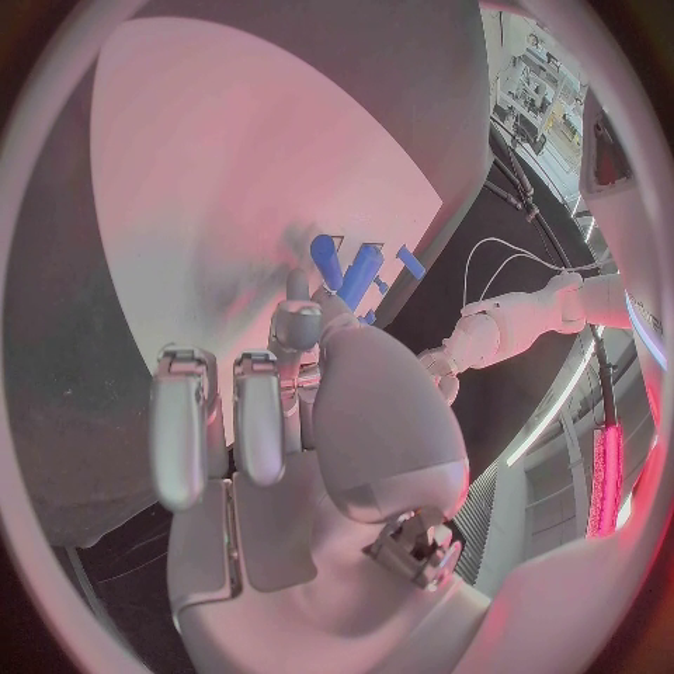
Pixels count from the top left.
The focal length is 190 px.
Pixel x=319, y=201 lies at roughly 4.2 inches from the camera.
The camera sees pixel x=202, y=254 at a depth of 3.0 inches.
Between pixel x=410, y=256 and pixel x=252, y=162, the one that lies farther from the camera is pixel x=410, y=256.
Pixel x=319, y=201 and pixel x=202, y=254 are 2.9 inches apart.
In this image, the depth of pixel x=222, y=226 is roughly 3.0 inches.
